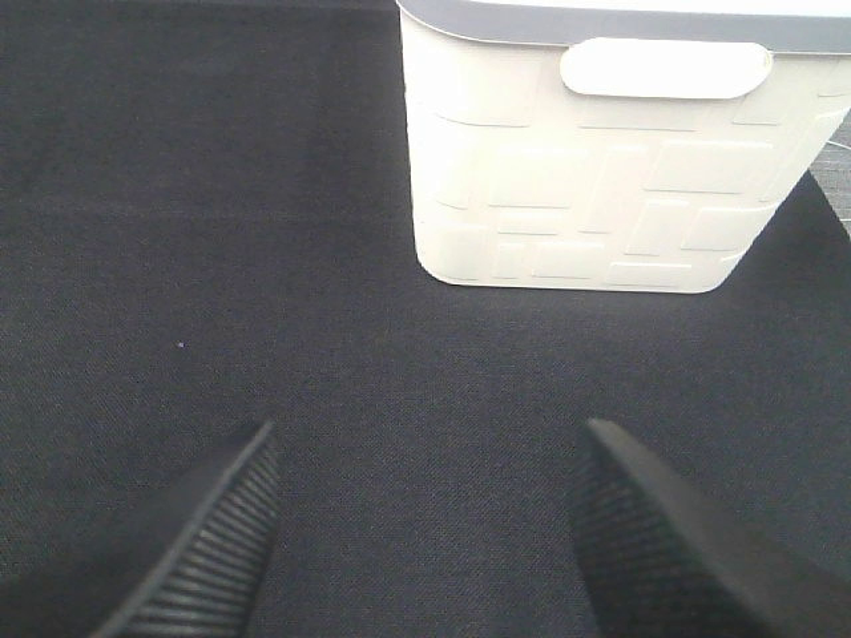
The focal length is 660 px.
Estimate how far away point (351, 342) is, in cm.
41.6
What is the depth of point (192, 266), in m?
0.451
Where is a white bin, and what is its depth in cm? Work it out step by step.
Position in the image: (584, 186)
Edge pixels: (408, 146), (823, 146)
Apparent size = 823 - 408 = 415 px
True size ~ 21.0 cm
Depth = focal length * true size / apparent size = 660 * 21.0 / 415 = 33.4 cm
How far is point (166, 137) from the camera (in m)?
0.534
